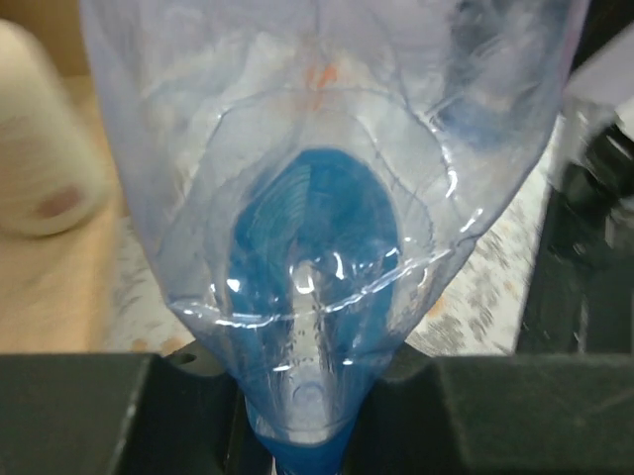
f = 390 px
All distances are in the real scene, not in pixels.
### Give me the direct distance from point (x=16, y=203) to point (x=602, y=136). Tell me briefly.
About 60.4 cm apart.

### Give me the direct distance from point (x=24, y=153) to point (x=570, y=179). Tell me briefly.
About 67.3 cm apart.

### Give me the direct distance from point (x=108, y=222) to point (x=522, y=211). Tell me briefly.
About 54.2 cm apart.

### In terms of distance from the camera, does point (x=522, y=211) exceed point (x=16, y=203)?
yep

